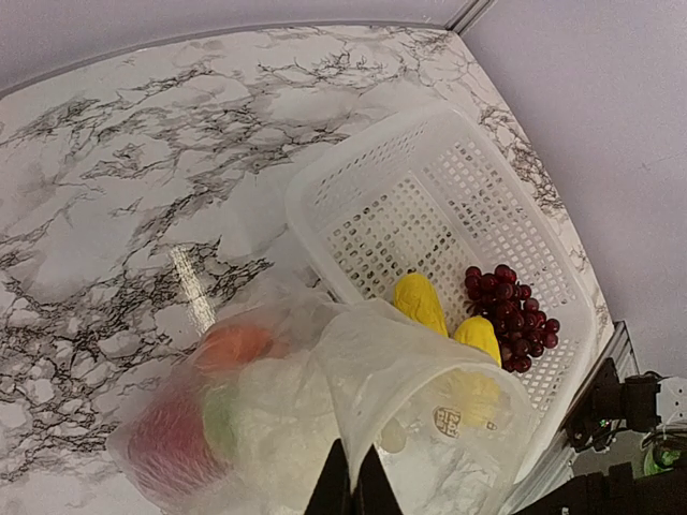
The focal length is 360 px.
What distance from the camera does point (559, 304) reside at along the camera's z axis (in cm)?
41.3

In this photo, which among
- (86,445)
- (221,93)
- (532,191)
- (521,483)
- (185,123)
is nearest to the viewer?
(86,445)

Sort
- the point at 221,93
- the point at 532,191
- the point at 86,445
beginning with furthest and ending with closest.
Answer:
the point at 532,191, the point at 221,93, the point at 86,445

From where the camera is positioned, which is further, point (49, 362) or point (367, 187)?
point (367, 187)

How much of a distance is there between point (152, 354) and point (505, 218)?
0.41m

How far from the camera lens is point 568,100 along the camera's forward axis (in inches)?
21.85

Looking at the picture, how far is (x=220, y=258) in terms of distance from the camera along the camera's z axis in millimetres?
330

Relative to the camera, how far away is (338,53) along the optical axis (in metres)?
0.47

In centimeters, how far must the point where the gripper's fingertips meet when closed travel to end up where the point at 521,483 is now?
46.2

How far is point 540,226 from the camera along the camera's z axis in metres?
0.39

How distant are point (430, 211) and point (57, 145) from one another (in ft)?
1.46

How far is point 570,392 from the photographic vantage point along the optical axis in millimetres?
333

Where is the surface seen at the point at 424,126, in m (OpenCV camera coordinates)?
(0.080, -0.150, 0.368)

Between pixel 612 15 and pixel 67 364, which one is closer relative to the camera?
pixel 67 364

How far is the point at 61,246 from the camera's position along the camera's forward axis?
265mm

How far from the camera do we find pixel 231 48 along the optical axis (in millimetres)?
398

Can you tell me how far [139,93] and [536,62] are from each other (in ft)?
2.25

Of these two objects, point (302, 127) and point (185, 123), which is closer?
point (185, 123)

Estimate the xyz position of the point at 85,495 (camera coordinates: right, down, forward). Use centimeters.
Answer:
(-23.4, 20.3, 21.6)

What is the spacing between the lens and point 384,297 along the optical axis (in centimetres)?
38.4

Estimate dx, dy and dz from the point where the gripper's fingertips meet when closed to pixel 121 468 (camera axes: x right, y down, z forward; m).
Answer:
(-0.199, 0.123, 0.144)

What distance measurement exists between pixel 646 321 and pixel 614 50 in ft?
1.72

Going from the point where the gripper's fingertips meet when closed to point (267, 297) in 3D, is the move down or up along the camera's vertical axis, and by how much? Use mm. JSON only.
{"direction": "up", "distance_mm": 22}

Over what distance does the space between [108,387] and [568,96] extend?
0.81 meters

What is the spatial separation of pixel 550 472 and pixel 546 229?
365 mm

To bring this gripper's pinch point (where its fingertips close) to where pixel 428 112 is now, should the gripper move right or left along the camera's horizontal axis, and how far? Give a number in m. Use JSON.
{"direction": "right", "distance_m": 0.082}

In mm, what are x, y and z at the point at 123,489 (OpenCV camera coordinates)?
(-199, 198, 233)
